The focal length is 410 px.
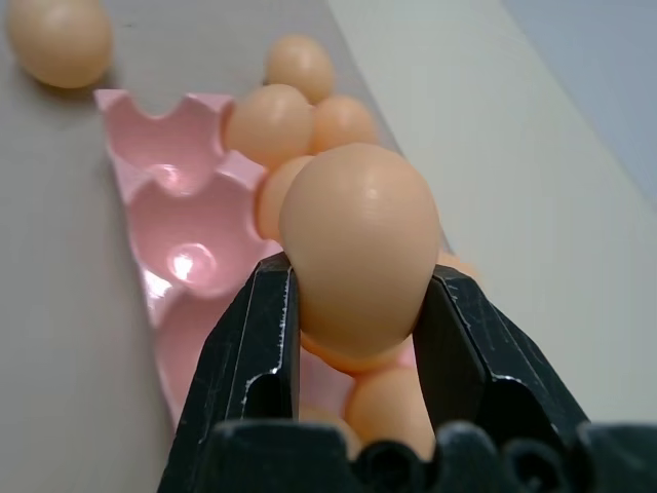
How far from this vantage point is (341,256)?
0.079 m

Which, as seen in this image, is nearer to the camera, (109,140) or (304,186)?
(304,186)

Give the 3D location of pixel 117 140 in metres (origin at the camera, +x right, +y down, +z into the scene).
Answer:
(-0.087, -0.044, 0.170)

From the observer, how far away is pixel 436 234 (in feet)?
0.282

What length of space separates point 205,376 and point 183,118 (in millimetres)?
158

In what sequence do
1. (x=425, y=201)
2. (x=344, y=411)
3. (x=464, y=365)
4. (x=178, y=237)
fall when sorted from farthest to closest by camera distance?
(x=178, y=237) > (x=344, y=411) > (x=425, y=201) > (x=464, y=365)

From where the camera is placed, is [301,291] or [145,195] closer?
[301,291]

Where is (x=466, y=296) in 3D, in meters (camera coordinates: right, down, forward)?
(0.026, 0.009, 0.075)

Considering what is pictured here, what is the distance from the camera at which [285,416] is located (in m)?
0.064

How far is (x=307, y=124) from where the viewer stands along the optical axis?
203 mm

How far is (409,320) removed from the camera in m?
0.083

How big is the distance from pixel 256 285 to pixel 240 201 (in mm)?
100

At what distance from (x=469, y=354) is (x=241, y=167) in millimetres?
134

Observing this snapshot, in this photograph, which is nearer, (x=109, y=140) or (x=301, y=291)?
(x=301, y=291)

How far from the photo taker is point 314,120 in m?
0.211

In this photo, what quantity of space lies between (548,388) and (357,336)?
3.5cm

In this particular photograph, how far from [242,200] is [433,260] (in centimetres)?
10.6

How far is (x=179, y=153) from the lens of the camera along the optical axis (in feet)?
0.624

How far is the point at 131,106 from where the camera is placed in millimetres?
172

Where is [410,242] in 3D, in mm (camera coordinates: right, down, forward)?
(17, 0, 80)

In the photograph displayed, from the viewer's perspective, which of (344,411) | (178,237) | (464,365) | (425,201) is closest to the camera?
(464,365)

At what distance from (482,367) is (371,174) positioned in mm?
42

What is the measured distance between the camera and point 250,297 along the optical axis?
0.073m
